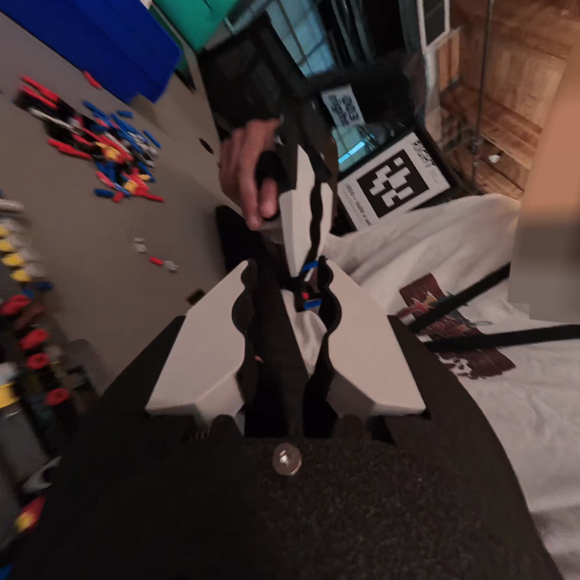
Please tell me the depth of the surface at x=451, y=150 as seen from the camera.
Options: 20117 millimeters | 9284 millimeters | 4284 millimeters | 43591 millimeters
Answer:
4284 millimeters
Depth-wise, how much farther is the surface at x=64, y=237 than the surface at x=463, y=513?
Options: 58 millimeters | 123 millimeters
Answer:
123 millimeters
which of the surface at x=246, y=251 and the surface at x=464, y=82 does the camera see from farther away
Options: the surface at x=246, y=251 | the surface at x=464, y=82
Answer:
the surface at x=464, y=82
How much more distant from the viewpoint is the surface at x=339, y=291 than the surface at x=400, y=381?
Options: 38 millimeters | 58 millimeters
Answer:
38 millimeters
